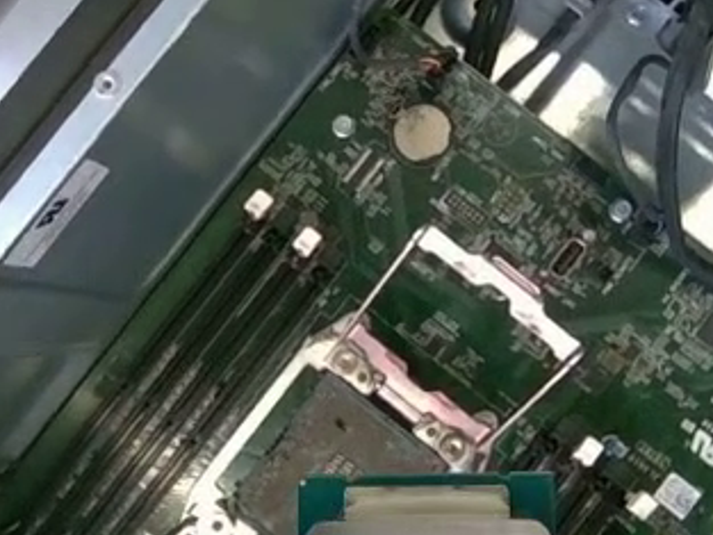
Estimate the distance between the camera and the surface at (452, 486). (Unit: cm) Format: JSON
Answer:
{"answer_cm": 16.5}
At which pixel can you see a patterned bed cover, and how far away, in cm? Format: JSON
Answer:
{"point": null, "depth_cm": null}
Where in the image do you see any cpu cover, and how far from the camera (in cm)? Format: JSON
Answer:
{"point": [474, 301], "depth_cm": 31.2}
